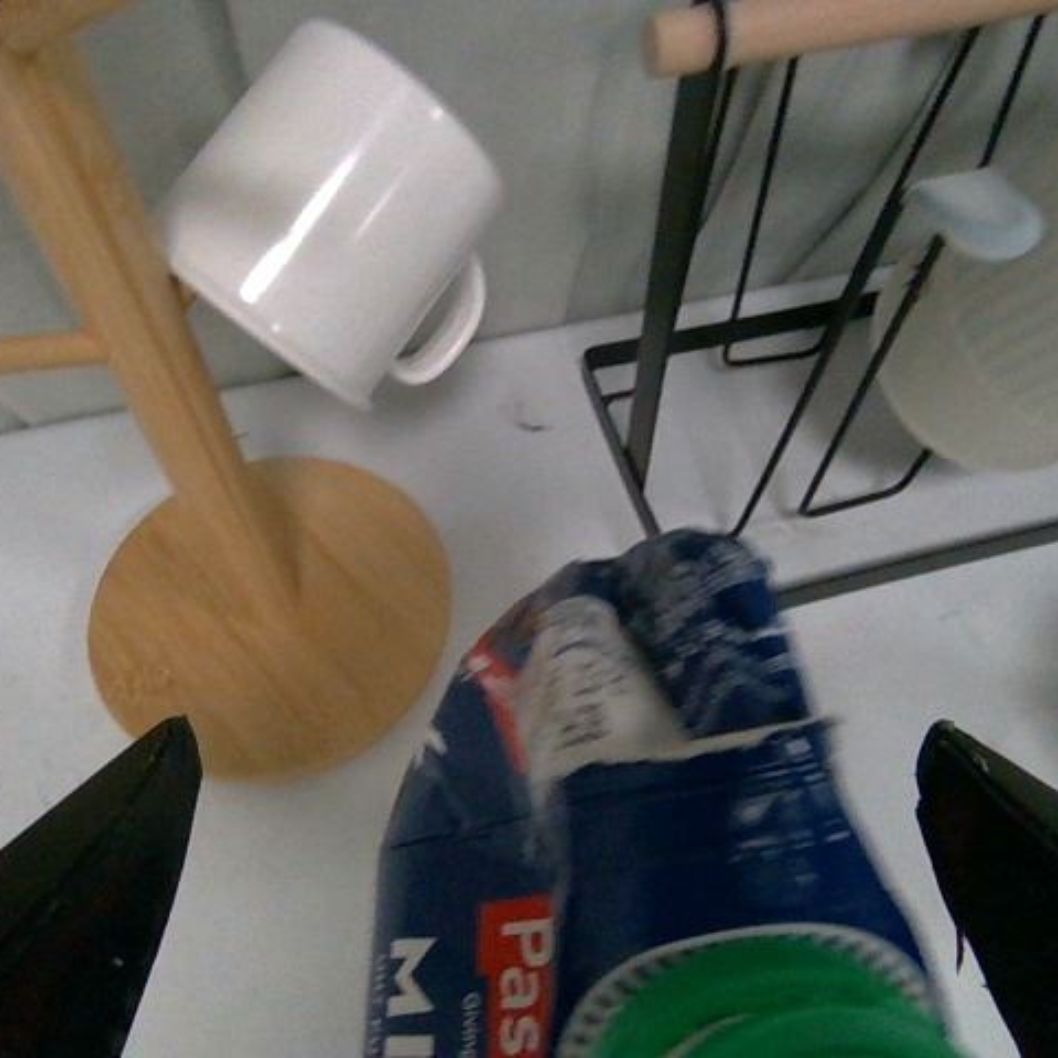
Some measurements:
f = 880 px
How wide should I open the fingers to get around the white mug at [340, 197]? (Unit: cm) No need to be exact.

9

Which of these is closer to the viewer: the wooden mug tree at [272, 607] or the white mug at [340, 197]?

white mug

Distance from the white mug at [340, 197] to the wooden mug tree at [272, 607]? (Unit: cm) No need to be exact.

14

